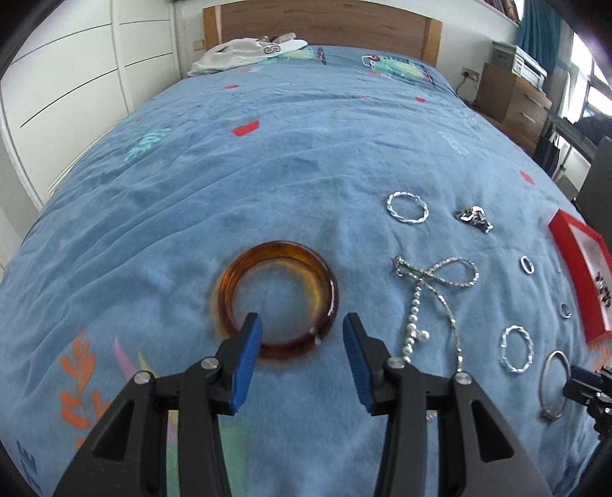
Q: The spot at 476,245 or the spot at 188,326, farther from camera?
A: the spot at 476,245
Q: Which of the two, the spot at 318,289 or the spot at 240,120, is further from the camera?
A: the spot at 240,120
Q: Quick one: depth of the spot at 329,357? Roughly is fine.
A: 122 mm
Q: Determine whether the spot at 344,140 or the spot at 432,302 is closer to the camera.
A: the spot at 432,302
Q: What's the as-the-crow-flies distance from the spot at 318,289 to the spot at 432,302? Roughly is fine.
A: 80 mm
